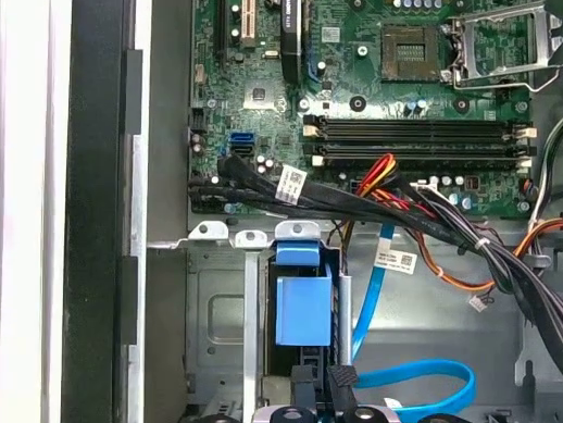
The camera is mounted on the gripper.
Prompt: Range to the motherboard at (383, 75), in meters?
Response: 0.309 meters, roughly.

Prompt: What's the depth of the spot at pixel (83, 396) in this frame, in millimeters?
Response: Roughly 149 millimeters from the viewpoint.

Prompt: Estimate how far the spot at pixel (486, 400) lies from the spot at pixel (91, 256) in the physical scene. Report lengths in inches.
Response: approx 11.7 inches

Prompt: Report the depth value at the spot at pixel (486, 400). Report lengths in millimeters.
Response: The depth is 310 millimeters.

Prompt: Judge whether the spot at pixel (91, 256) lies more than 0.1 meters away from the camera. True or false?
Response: True

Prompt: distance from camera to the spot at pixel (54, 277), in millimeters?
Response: I'd say 330 millimeters.

